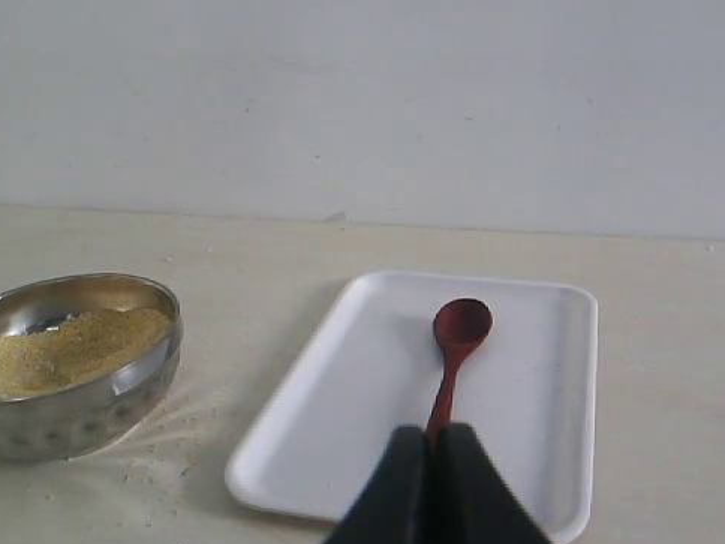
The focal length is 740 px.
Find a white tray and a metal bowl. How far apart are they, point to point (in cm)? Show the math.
White tray: at (366, 378), depth ≈ 49.2 cm
Metal bowl: at (69, 423), depth ≈ 38.8 cm
Difference across the image ≈ 14.4 cm
Depth difference = 49.2 - 38.8 = 10.4 cm
Distance = √(difference across the image² + depth difference²) = √(14.4² + 10.4²) = 17.8 cm
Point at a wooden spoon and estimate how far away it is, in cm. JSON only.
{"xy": [465, 319], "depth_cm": 52.8}
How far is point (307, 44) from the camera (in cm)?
63.9
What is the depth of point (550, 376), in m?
0.49
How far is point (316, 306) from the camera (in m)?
0.58
